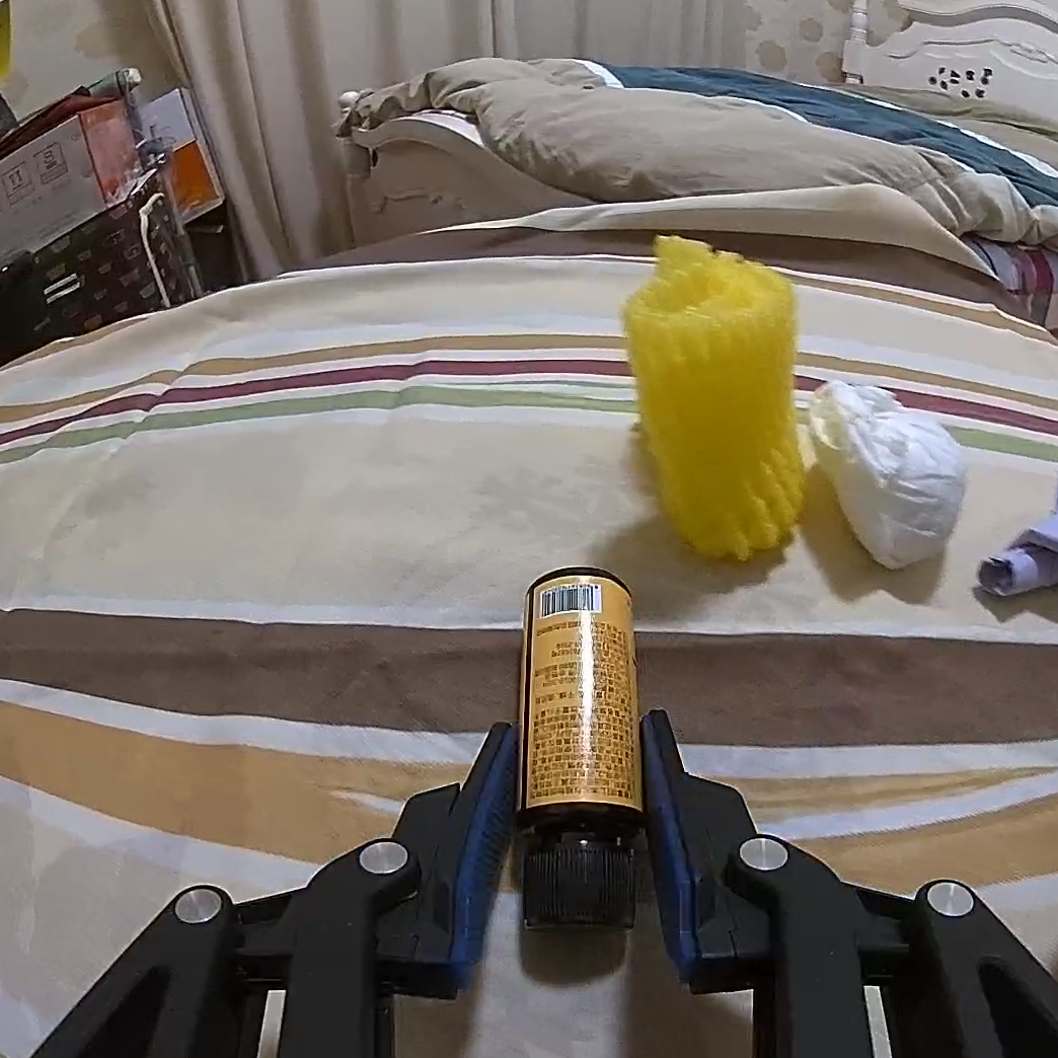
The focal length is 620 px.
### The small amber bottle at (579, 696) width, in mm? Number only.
22

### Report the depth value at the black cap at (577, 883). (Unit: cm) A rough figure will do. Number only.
10

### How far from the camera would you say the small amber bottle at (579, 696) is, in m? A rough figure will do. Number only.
0.11

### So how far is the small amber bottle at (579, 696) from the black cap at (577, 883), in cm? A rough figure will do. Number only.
3

